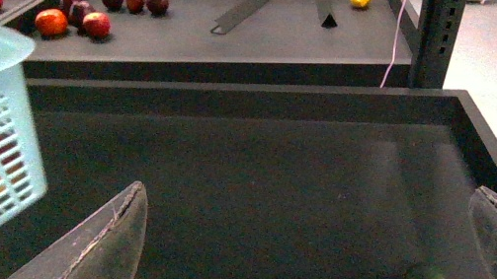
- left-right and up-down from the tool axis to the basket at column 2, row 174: 28 centimetres left; 18 centimetres down
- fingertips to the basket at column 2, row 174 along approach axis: 23 centimetres
